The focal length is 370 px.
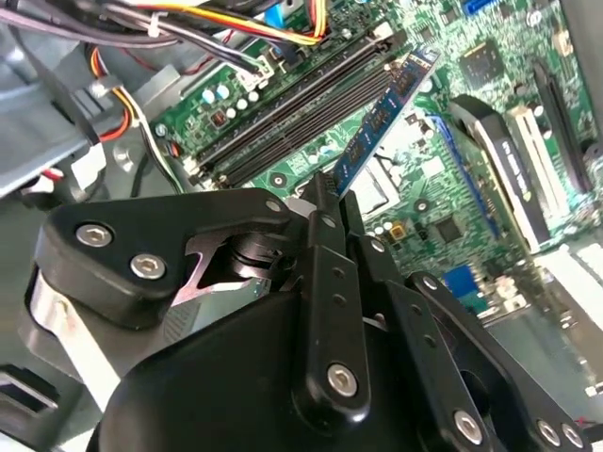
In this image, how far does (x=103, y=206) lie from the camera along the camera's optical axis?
0.269 feet

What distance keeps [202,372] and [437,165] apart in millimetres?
233

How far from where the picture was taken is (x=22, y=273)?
23.3cm

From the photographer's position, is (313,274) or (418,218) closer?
(313,274)

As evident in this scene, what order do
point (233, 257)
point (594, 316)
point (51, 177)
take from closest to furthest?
point (233, 257)
point (51, 177)
point (594, 316)

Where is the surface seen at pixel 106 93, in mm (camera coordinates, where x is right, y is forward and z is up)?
(-112, 215, 75)

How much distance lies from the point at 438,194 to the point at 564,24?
4.74 inches

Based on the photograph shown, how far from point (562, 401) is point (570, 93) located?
0.602ft

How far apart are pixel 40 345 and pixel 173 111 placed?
190 millimetres

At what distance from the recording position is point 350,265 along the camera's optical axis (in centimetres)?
10.2

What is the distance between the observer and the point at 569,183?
0.258 metres

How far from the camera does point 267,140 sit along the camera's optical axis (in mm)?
246

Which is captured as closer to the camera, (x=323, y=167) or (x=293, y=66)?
(x=293, y=66)

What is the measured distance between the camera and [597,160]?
0.820 ft

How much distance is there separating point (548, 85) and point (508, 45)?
0.033m

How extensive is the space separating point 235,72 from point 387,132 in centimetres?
12.1

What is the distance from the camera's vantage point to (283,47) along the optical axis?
18.5cm

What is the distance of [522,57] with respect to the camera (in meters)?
0.219

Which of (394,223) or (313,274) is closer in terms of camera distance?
(313,274)

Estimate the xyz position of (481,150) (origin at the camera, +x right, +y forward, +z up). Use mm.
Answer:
(88, 179, 35)

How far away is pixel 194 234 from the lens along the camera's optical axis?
0.090 meters

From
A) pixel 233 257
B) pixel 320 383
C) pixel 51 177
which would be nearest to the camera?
pixel 320 383

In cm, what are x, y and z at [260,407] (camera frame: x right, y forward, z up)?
(-0.7, 6.1, -3.1)
